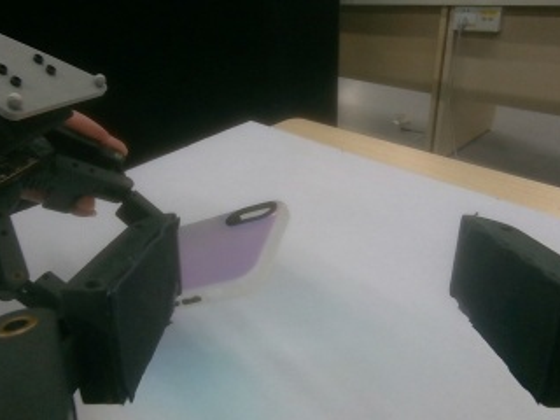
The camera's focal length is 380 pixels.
[INFO] the spot at (466, 286) depth (from camera): 92 mm
[INFO] the spot at (349, 312) depth from viewpoint: 279 mm
[INFO] the spot at (11, 146) to the spot at (349, 312) straight line: 230 mm
[INFO] depth of the spot at (468, 21): 1408 mm
